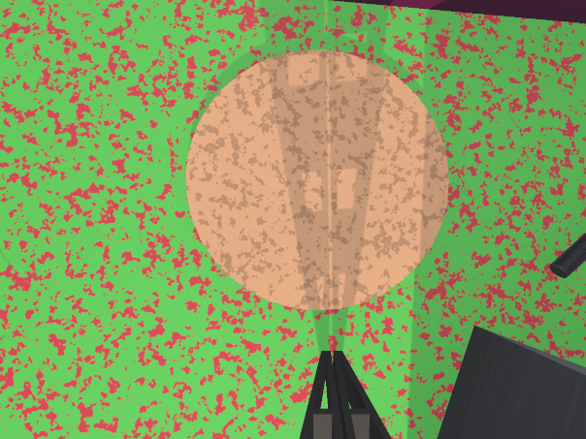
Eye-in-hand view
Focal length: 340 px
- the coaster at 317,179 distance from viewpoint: 0.11 m
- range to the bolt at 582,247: 0.11 m
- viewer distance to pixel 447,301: 0.12 m
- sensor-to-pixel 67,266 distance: 0.11 m
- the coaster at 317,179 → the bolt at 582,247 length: 0.09 m
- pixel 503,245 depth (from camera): 0.12 m
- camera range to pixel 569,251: 0.11 m
